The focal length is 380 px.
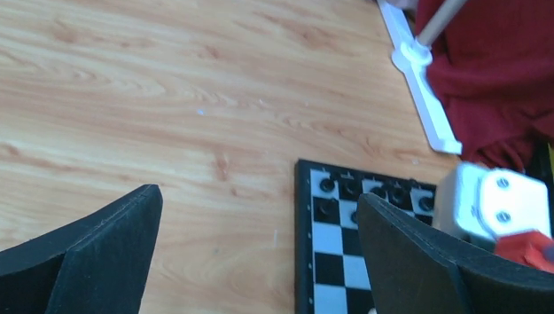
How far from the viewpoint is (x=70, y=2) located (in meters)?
0.486

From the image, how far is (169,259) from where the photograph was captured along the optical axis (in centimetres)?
35.6

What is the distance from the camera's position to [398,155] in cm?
51.7

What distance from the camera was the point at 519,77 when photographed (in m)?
0.486

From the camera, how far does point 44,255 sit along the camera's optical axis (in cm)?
7.7

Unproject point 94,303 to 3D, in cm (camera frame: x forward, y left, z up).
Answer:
(9.1, 4.4, -3.6)

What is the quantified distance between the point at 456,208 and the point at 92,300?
160 mm

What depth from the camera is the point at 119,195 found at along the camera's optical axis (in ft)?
1.222

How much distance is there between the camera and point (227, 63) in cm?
51.3

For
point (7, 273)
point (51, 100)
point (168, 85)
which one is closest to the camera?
point (7, 273)

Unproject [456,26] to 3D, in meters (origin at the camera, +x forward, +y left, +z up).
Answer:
(0.588, -0.273, 0.199)

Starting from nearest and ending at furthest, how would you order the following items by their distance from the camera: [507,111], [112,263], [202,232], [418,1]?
[112,263], [202,232], [507,111], [418,1]

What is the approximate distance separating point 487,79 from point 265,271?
387mm

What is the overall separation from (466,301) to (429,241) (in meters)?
0.024

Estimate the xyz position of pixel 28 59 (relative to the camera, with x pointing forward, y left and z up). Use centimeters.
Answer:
(42.2, 28.5, 11.1)

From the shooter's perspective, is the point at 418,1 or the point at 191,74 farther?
the point at 418,1

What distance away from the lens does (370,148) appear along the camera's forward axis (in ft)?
1.670

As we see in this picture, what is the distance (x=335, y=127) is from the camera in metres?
0.510

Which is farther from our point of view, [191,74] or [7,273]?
[191,74]

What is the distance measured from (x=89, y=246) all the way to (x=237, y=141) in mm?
365

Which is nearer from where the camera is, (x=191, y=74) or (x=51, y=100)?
(x=51, y=100)

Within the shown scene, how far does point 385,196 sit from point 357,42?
0.968 ft

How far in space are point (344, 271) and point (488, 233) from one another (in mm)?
226
